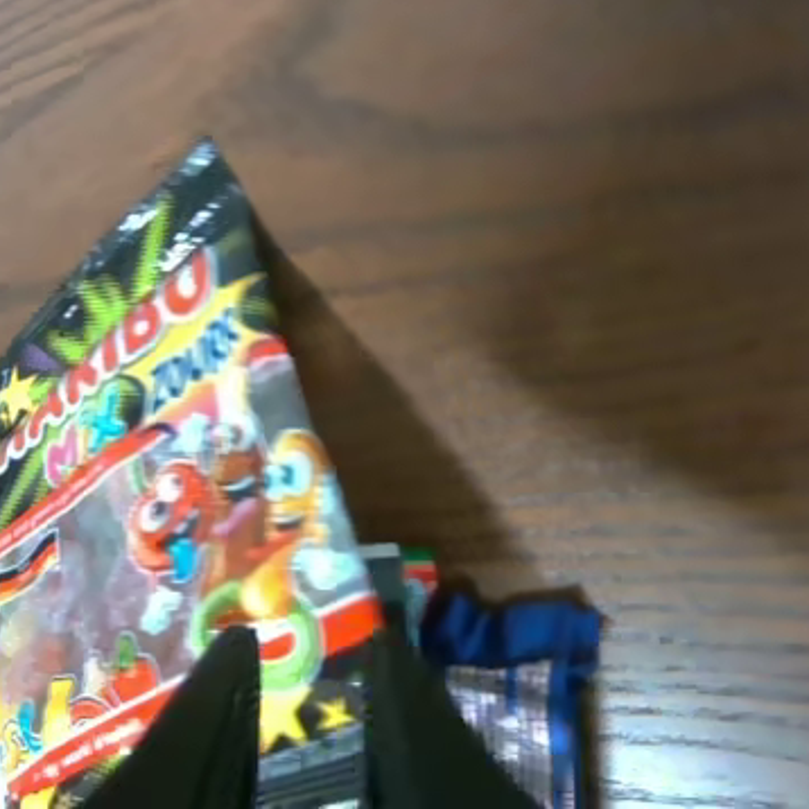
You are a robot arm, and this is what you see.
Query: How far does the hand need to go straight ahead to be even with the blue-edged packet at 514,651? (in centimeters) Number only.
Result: 4.4
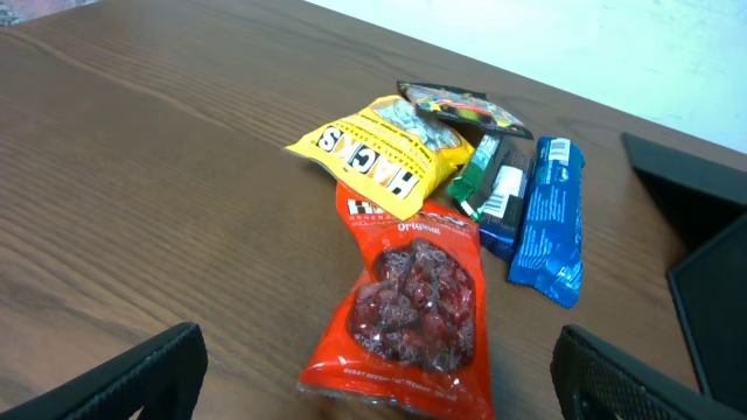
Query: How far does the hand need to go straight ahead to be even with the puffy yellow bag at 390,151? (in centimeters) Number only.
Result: 20.9
